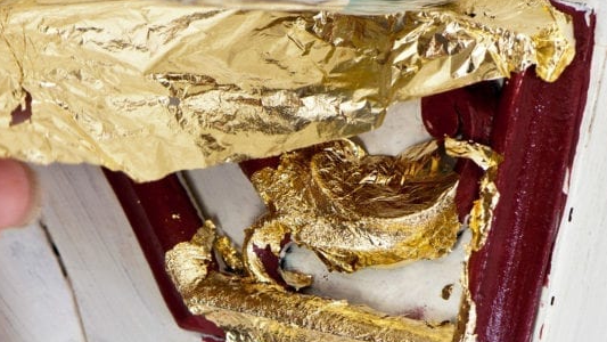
How far away from the viewer does the burgundy painted recess located at (516, 216) sit in centimetres? Roughly is fine. Reply in plain English.
I'd say 26 cm.

